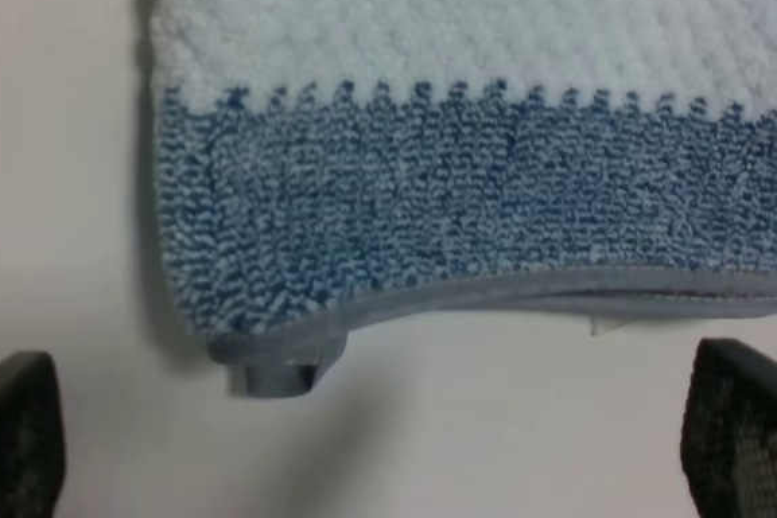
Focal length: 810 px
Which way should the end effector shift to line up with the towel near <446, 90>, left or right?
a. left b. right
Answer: b
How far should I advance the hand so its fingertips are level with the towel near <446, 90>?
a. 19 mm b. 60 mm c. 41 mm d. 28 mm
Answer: b
